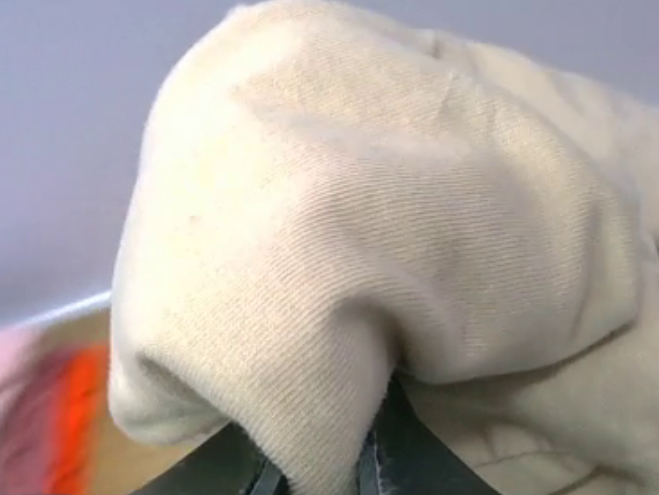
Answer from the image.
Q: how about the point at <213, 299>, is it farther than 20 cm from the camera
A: No
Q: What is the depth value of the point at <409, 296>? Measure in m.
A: It's 0.100 m away.
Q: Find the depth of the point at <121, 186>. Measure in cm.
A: Roughly 70.8 cm from the viewpoint.
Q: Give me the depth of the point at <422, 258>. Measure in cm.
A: It's 10.3 cm away.
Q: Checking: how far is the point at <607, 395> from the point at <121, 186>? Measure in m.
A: Around 0.624 m, point to point.
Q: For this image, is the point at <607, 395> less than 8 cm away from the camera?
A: No
